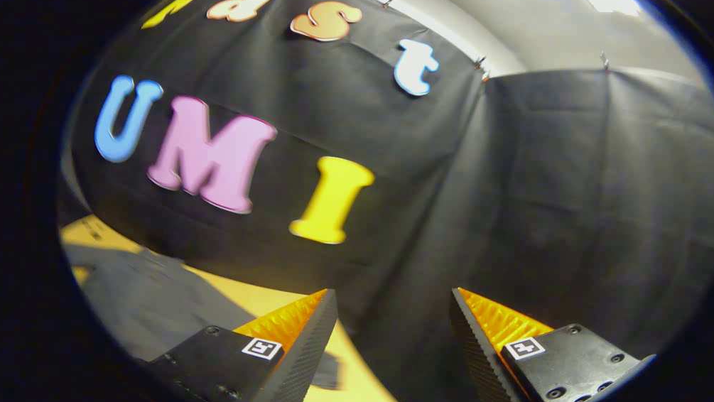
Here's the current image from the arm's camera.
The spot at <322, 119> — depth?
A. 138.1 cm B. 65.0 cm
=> B
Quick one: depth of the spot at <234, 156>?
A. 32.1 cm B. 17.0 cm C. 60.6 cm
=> C
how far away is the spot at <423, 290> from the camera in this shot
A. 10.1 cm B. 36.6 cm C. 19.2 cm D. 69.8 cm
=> D
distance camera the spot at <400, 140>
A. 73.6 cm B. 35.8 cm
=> A
